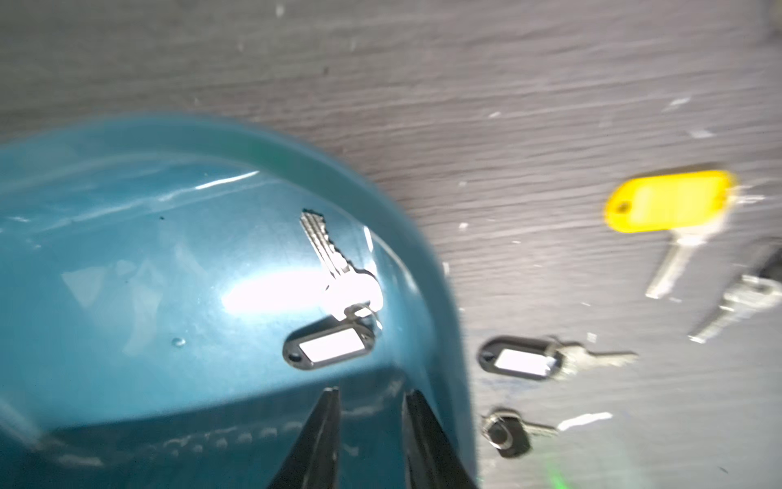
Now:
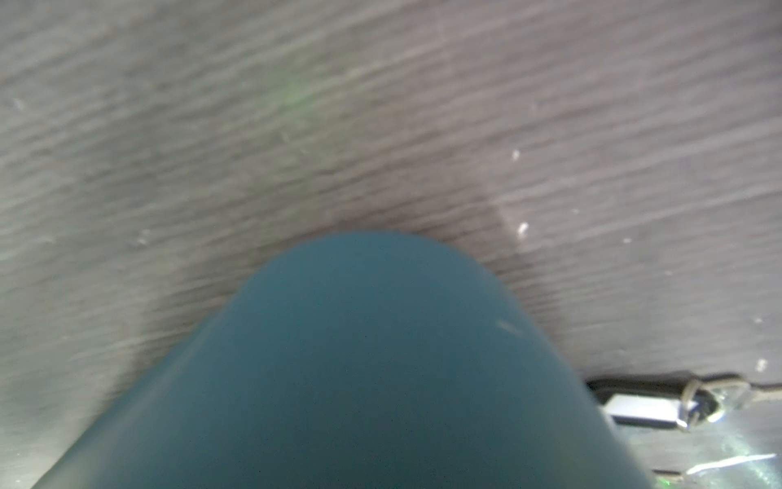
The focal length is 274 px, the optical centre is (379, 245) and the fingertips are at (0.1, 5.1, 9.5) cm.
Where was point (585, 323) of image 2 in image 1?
[496, 293]
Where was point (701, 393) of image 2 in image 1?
[557, 352]
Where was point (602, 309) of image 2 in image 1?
[503, 285]
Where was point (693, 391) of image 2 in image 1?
[553, 351]
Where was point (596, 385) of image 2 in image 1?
[495, 342]
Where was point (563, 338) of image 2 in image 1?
[482, 303]
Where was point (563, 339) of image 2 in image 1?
[482, 304]
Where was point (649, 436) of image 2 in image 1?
[535, 391]
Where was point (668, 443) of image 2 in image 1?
[545, 399]
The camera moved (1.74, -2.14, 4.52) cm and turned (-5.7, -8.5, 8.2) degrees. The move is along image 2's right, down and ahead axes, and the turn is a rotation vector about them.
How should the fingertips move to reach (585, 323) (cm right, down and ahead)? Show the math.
Match in image 1: (496, 293)
Lens distortion: small
Corrected for the turn = (496, 293) rotated by (5.7, 8.5, -8.2) degrees = (550, 247)
Parallax in y = 247 - 323 = -76 px
Pixels from centre = 247 - 245 = 2 px
Depth = (focal length * move down - pixels from centre * move ahead) / parallax = (274 * (-2.14) - 2 * 4.52) / (-76) = (-586.36 - 9.04) / (-76) = -595.4 / (-76) = 7.8 cm
Right of the camera = (x - centre x) * depth / focal length = (585 - 379) * 7.8 / 274 = 5.9 cm
Down from the camera = (y - centre y) * depth / focal length = (323 - 245) * 7.8 / 274 = 2.2 cm
Offset = (right, down, depth) - fingertips = (5.9, 2.2, 7.8) - (0.1, 5.1, 9.5) = (5.8, -2.9, -1.7) cm
Between the fingers? no
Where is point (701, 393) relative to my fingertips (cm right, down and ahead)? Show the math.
Match in image 1: (557, 352)
Lens distortion: small
Corrected for the turn = (557, 352) rotated by (5.7, 8.5, -8.2) degrees = (628, 301)
Parallax in y = 301 - 393 = -92 px
Pixels from centre = 301 - 245 = 56 px
Depth = (focal length * move down - pixels from centre * move ahead) / parallax = (274 * (-2.14) - 56 * 4.52) / (-92) = (-586.36 - 253.12) / (-92) = -839.48 / (-92) = 9.1 cm
Right of the camera ≈ 10.8 cm
Down from the camera ≈ 4.6 cm
Offset = (right, down, depth) - fingertips = (10.8, 4.6, 9.1) - (0.1, 5.1, 9.5) = (10.7, -0.5, -0.4) cm
Between the fingers? no
